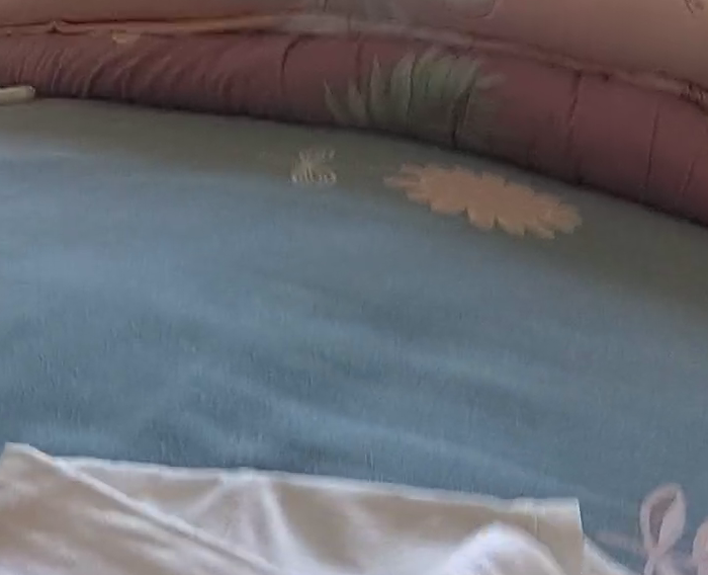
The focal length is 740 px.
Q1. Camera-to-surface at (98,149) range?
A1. From the lens, the surface at (98,149) is about 0.620 metres away.

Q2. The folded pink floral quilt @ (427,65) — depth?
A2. Along the camera's viewing axis, the folded pink floral quilt @ (427,65) is 0.705 metres out.

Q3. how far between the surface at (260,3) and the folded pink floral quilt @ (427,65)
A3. The Euclidean distance from the surface at (260,3) to the folded pink floral quilt @ (427,65) measures 0.190 metres.

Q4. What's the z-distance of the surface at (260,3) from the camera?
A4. The camera sees the surface at (260,3) at a depth of 0.757 metres.

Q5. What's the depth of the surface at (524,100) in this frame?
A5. The z-distance from the camera to the surface at (524,100) is 0.674 metres.

